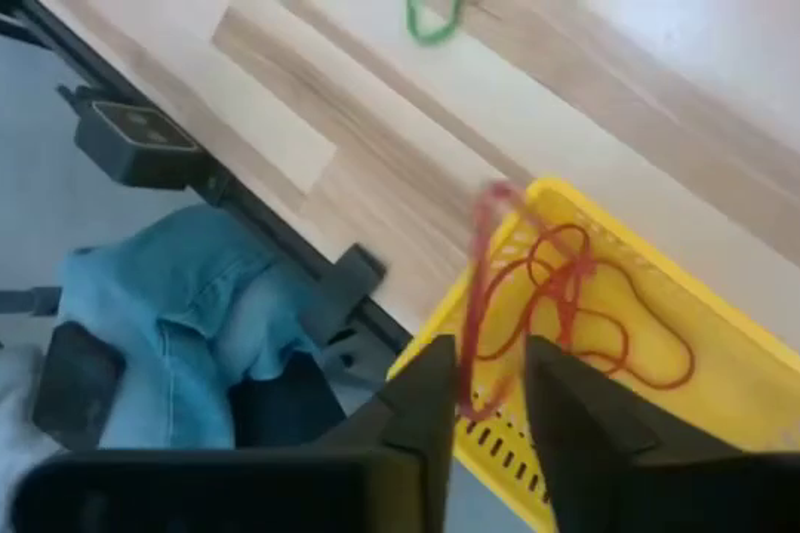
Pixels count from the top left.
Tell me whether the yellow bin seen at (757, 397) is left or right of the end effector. Right
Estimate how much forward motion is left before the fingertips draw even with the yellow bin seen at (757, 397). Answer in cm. About 8.1 cm
